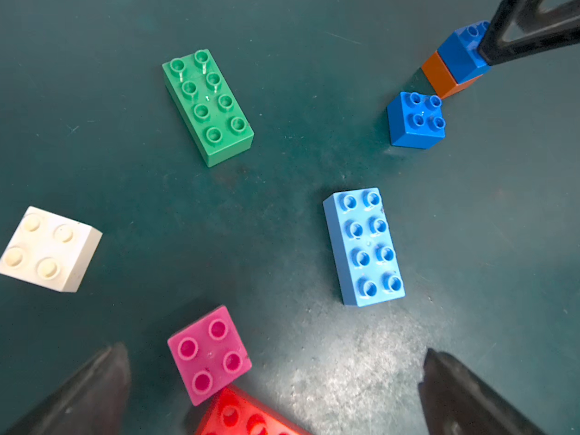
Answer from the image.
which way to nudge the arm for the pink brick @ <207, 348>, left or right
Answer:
left
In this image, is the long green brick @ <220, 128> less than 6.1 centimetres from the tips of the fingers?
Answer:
No.
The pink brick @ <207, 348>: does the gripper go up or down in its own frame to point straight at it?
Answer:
Down.
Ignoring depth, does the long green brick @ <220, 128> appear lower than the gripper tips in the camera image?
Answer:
No.
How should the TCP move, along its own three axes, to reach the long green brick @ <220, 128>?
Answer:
Left: 3.4 centimetres, up: 3.8 centimetres, forward: 12.0 centimetres.
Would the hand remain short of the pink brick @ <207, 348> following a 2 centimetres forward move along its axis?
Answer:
Yes.
